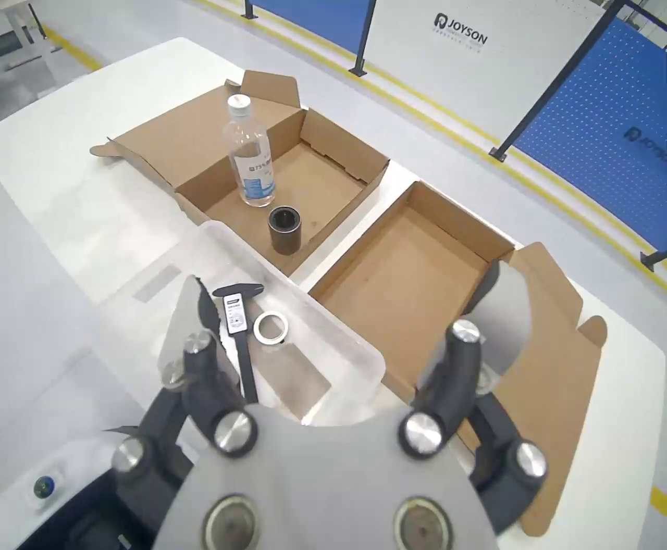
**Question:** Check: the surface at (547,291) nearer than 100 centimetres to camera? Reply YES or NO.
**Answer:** YES

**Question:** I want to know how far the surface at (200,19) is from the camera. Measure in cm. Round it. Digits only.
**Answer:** 235

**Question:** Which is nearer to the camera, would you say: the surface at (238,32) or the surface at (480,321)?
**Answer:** surface at (480,321)

